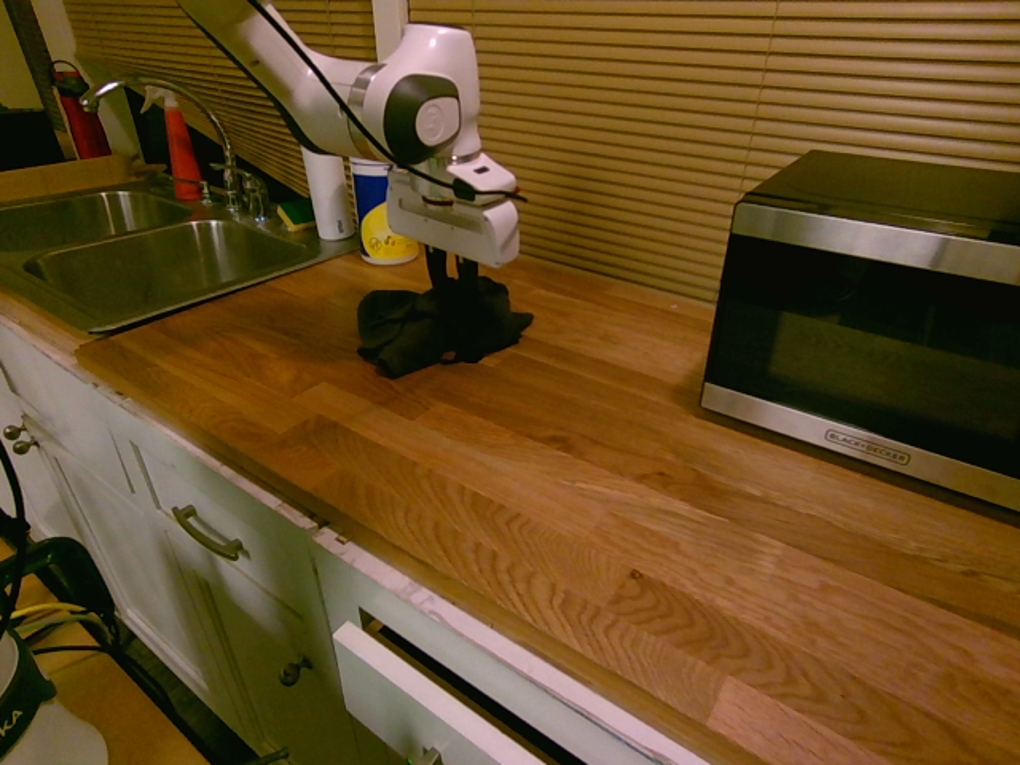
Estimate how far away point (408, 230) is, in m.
0.815
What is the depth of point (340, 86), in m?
0.613
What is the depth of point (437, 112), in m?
0.619
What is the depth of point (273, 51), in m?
0.582
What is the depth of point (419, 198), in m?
0.775
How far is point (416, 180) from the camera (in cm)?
72.7
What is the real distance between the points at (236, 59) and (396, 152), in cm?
15.9
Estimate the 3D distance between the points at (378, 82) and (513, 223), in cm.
21.1
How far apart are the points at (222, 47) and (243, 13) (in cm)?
11.7
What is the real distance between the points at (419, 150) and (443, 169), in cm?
8.3
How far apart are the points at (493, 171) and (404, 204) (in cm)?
14.4
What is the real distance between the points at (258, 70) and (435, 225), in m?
0.258
